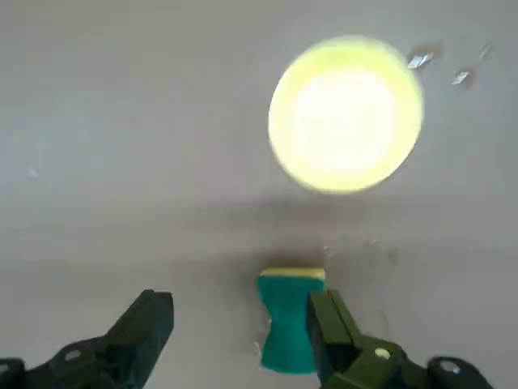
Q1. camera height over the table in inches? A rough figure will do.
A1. 12

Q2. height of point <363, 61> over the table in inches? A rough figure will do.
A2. 1

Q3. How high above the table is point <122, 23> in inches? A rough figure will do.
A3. 0

